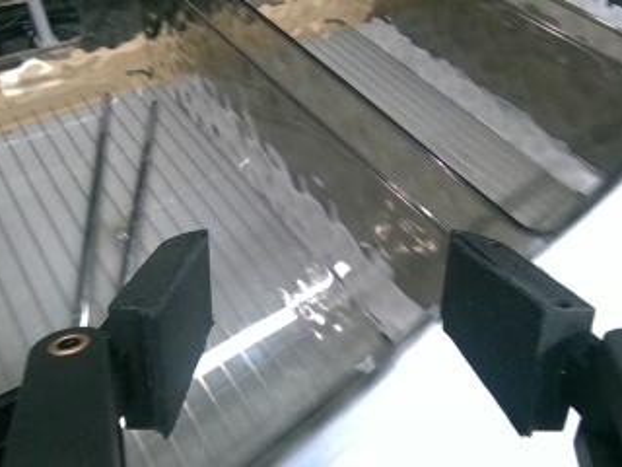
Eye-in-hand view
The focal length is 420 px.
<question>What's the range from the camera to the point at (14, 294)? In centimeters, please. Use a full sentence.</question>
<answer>The depth of the point at (14, 294) is 18.2 cm.</answer>
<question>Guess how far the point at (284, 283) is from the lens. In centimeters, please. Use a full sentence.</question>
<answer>The distance between the lens and the point at (284, 283) is 20.8 cm.</answer>
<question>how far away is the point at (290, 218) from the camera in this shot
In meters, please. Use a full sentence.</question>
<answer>In camera coordinates, the point at (290, 218) has a depth of 0.225 m.</answer>
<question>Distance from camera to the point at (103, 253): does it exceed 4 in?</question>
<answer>Yes.</answer>
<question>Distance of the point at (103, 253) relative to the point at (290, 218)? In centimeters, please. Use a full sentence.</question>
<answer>The 3D distance between the point at (290, 218) and the point at (103, 253) comes to 9.5 cm.</answer>
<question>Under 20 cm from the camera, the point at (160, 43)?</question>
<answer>No.</answer>
